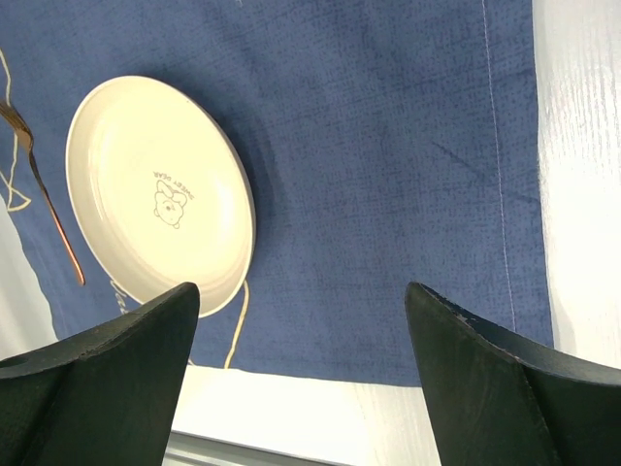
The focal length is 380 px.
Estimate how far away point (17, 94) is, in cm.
37.0
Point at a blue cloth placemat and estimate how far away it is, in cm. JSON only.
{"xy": [378, 120], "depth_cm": 23.2}
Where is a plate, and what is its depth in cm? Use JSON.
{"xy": [160, 194], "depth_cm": 32.7}
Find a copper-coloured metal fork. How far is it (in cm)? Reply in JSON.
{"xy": [24, 135], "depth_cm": 38.6}
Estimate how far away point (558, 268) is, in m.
0.216
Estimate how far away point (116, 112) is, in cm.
30.7
